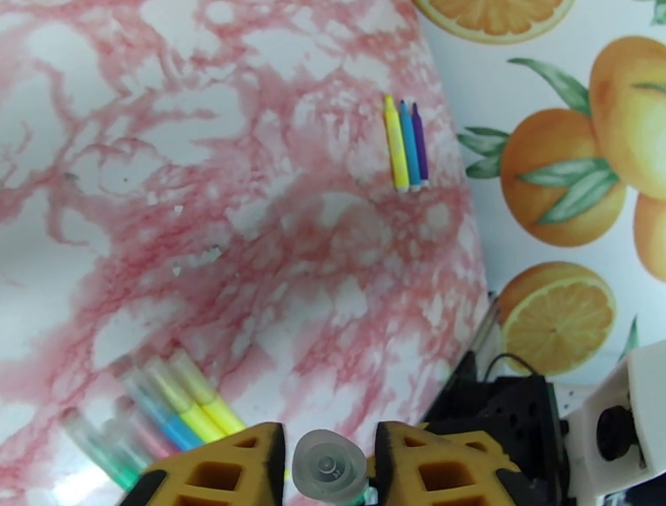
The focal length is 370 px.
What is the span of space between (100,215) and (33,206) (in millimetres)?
42

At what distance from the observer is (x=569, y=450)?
12.2 centimetres

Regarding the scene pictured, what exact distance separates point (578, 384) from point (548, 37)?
737 mm

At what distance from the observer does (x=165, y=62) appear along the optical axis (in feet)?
0.669

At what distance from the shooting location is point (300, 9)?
12.43 inches

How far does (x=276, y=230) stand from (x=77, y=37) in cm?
20.5

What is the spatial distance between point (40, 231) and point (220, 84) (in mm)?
163

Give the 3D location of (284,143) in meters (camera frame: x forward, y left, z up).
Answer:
(0.287, 0.039, 0.088)

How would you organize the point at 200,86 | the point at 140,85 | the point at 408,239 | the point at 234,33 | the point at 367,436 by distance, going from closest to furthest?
the point at 140,85 → the point at 200,86 → the point at 234,33 → the point at 367,436 → the point at 408,239

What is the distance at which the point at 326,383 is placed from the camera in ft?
0.993

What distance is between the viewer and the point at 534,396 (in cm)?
13.6

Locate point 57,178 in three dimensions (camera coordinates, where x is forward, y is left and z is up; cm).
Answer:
(15.1, 14.7, 4.0)

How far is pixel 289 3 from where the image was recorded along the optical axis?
302 mm

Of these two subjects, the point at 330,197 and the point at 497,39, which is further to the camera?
the point at 497,39

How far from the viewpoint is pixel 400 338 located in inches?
15.84

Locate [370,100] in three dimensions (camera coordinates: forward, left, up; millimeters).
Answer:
(396, -43, 173)

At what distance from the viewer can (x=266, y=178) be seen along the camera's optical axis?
27.0 cm

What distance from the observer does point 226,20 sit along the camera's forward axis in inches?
9.57

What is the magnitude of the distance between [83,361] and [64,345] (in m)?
0.014

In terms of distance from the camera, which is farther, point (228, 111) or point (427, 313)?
point (427, 313)

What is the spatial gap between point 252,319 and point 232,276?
0.034 m

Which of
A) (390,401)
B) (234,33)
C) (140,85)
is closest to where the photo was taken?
(140,85)

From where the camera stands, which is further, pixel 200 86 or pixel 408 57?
pixel 408 57
